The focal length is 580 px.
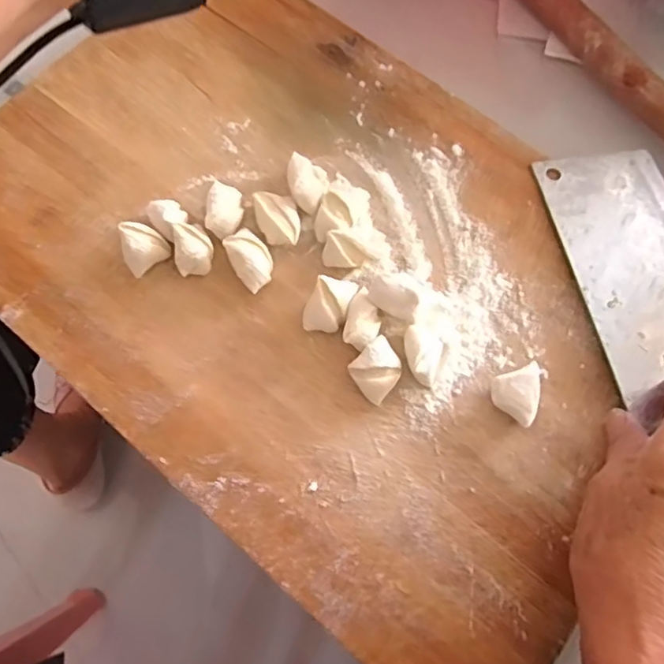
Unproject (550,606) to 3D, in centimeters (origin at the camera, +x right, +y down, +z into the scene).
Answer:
(11.1, 14.0, 29.7)

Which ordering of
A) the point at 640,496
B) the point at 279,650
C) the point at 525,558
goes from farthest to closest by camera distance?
the point at 279,650 → the point at 525,558 → the point at 640,496

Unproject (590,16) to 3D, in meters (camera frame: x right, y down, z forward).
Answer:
(0.184, -0.225, 0.417)

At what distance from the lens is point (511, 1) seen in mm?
462

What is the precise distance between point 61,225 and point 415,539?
0.283 metres

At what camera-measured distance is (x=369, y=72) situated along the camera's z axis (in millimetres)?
405

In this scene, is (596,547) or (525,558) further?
(525,558)

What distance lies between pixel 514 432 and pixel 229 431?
15.9 cm

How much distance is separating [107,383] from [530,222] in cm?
27.5

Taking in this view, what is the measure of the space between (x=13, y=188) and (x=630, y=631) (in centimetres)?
41.4

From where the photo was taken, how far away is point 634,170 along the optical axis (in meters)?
0.383

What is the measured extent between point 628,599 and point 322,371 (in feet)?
0.601

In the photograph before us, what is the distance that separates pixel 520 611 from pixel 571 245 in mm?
210

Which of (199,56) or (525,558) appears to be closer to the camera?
(525,558)

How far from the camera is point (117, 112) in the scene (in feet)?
1.300

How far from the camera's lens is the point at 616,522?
264 mm

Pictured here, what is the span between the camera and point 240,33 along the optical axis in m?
0.417

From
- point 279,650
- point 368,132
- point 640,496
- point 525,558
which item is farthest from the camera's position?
point 279,650

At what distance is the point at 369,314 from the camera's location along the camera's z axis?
1.094 ft

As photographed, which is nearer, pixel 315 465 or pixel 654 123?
pixel 315 465

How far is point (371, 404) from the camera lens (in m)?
0.329

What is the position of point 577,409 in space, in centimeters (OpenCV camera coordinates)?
(13.9, 4.4, 32.9)

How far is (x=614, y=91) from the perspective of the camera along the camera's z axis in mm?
423
